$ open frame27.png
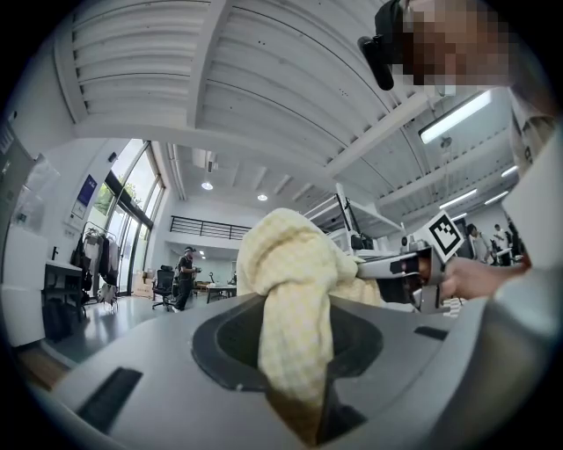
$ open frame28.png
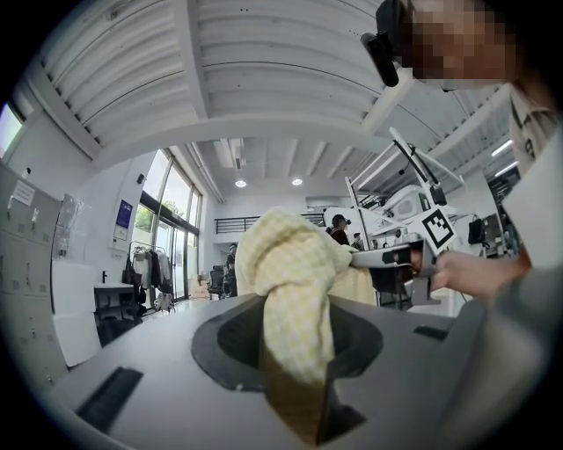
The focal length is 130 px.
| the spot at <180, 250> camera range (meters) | 3.8 |
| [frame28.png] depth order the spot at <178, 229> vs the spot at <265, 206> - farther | spot at <265, 206> |
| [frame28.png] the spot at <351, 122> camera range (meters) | 1.3 |
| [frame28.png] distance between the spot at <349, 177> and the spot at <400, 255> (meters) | 1.2 |
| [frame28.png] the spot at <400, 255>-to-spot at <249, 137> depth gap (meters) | 1.1 |
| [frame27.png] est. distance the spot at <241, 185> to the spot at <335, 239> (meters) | 7.2 |
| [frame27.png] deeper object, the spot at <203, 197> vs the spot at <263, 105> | spot at <203, 197> |
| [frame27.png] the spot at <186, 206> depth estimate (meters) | 6.1 |
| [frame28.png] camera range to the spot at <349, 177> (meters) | 1.1 |
